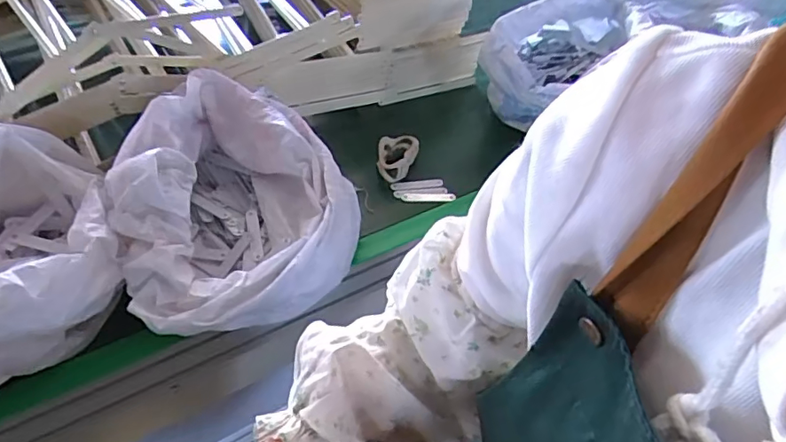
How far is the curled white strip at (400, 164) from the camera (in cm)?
91.4
